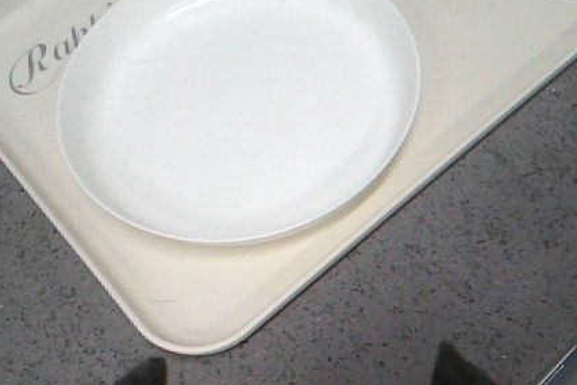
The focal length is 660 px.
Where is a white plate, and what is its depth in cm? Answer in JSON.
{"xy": [241, 95], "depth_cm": 35.1}
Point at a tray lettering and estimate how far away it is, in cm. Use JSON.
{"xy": [65, 54], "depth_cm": 38.1}
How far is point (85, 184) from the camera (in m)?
0.315
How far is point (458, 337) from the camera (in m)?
0.283
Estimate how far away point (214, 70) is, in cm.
36.1
